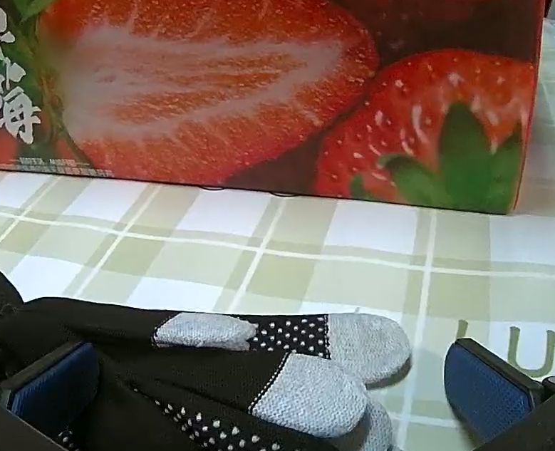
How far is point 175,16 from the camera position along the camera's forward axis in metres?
0.196

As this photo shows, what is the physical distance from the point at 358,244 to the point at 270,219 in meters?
0.042

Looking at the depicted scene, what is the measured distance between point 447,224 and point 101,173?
6.78 inches

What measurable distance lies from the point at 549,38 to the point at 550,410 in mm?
390

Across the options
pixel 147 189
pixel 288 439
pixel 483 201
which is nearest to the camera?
pixel 288 439

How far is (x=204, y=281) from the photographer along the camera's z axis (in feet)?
0.661

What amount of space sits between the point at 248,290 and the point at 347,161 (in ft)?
0.221

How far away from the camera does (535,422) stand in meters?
0.074

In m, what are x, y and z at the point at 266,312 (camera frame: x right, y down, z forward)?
(-0.004, 0.030, 0.185)

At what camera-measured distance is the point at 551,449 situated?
65 mm

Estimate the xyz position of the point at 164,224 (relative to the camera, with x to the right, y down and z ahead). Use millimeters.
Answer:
(-50, -1, 232)

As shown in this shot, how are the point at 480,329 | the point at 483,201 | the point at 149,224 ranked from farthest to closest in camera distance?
the point at 149,224 > the point at 483,201 > the point at 480,329

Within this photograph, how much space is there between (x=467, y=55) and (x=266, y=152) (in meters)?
0.094

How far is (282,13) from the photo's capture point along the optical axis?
183mm

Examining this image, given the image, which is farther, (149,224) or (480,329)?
(149,224)

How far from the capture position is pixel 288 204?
233mm

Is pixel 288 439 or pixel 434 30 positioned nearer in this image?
pixel 288 439

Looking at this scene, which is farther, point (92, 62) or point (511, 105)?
point (92, 62)

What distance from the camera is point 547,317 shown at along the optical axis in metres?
0.163

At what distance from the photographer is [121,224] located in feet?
0.775

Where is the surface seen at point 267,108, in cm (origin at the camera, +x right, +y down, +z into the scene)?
(-0.4, -4.7, 21.2)

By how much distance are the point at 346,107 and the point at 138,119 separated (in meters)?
0.096

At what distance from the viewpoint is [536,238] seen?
0.195m
